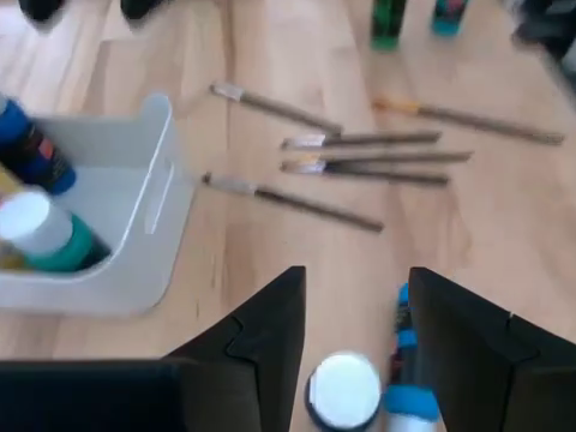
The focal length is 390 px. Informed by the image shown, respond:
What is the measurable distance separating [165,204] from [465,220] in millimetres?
220

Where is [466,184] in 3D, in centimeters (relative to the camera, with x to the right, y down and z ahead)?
(14.8, -2.6, 31.0)

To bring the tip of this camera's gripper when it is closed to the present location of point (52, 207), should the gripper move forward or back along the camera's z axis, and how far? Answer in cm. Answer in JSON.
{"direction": "forward", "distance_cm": 9.1}

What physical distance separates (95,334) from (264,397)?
24.3 centimetres

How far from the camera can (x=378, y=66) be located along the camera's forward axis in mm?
394

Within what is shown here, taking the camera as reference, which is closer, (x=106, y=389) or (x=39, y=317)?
(x=106, y=389)

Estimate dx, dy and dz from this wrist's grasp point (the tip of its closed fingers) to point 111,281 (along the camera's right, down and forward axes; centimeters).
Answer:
(-11.5, 1.5, 10.9)

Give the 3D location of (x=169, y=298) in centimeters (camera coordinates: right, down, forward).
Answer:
(-8.1, 5.7, 27.7)

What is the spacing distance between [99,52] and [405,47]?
1.076 ft

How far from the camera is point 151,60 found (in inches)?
16.56

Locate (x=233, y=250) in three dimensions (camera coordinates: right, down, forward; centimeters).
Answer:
(-4.0, 2.5, 29.4)

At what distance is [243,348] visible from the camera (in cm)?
6.4

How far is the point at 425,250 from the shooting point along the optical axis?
0.28 metres

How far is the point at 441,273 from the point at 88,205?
276 mm

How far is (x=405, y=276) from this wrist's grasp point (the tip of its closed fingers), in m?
0.18

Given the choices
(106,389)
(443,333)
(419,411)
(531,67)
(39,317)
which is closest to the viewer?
(106,389)

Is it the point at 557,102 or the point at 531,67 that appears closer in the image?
the point at 557,102

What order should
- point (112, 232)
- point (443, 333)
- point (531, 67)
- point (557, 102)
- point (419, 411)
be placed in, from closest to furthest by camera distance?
1. point (443, 333)
2. point (419, 411)
3. point (112, 232)
4. point (557, 102)
5. point (531, 67)

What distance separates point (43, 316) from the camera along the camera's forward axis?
0.28 metres

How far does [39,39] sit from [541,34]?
55.0cm

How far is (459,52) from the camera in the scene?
1.312ft

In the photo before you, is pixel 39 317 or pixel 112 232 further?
pixel 112 232

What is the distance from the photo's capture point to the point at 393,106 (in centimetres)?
36.1

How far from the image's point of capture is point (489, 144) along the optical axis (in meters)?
0.33

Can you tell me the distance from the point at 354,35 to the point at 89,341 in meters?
0.38

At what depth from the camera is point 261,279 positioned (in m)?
0.28

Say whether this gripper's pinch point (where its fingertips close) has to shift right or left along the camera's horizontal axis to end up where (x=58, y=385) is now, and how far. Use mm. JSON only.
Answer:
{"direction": "left", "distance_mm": 41}
